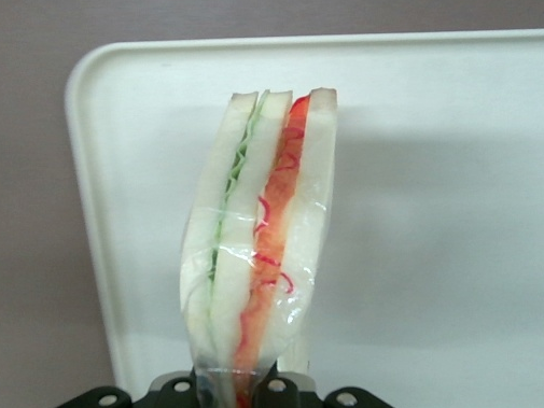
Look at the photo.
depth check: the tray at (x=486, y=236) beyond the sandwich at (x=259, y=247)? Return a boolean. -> true
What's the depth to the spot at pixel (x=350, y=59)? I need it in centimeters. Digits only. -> 22.4
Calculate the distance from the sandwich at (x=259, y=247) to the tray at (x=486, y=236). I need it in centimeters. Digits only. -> 17.1
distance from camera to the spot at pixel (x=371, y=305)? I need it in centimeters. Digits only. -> 26.4
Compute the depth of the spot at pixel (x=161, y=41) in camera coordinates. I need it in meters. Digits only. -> 0.226
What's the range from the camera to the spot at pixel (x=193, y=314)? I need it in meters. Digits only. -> 0.132
